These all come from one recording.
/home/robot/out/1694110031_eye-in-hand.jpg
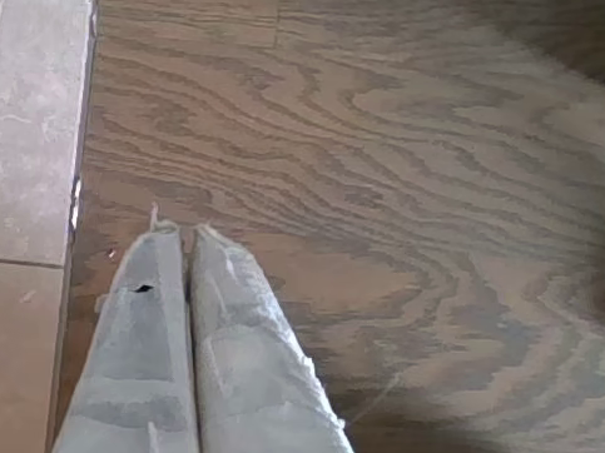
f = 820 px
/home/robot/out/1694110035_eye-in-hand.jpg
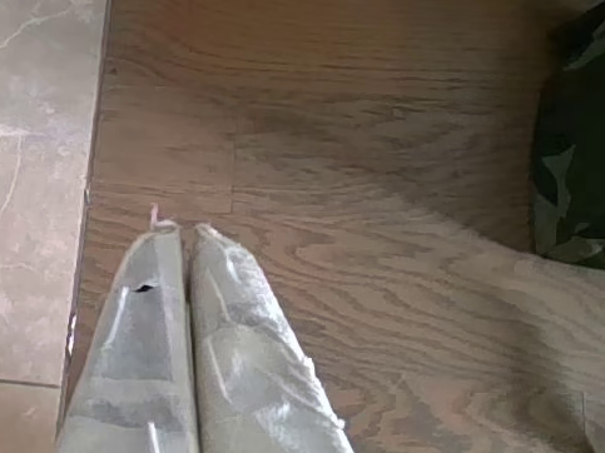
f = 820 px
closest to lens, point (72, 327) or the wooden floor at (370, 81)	point (72, 327)
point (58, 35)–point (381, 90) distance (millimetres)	317
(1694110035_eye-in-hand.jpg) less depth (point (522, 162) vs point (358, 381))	point (358, 381)
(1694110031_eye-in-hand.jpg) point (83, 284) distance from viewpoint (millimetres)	565
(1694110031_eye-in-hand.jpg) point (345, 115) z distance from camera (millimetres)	615
